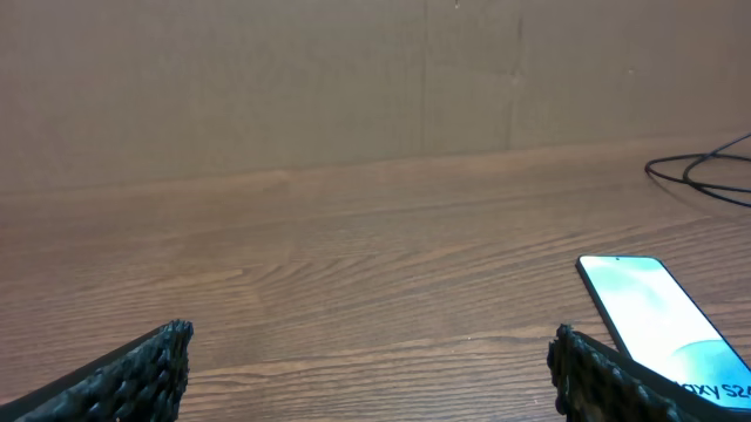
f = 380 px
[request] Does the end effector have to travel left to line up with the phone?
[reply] No.
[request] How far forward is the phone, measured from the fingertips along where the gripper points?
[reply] 15.0 centimetres.
